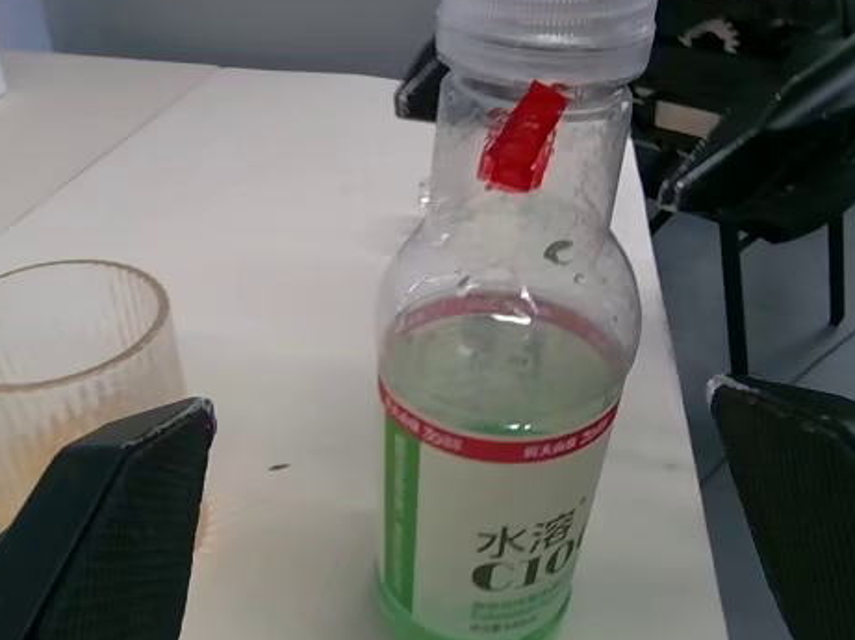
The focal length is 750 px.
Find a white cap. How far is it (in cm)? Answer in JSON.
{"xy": [536, 6], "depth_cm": 12.5}
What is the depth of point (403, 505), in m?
0.188
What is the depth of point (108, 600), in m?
0.067
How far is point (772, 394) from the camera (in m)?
0.088
